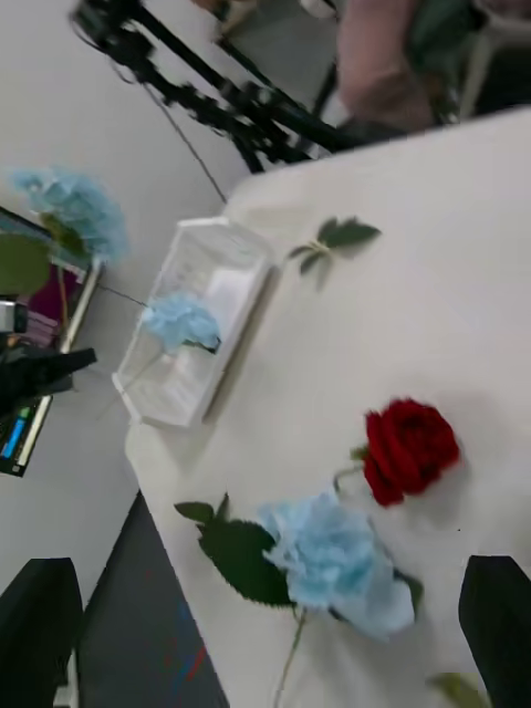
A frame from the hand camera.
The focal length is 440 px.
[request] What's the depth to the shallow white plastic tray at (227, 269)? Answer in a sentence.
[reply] The shallow white plastic tray at (227, 269) sits 90.8 cm from the camera.
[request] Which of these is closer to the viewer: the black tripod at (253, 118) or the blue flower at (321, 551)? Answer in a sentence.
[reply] From the camera's viewpoint, the closer of the black tripod at (253, 118) and the blue flower at (321, 551) is the blue flower.
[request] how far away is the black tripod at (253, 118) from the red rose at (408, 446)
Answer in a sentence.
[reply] The black tripod at (253, 118) lies at a distance from the red rose at (408, 446) of about 96.3 cm.
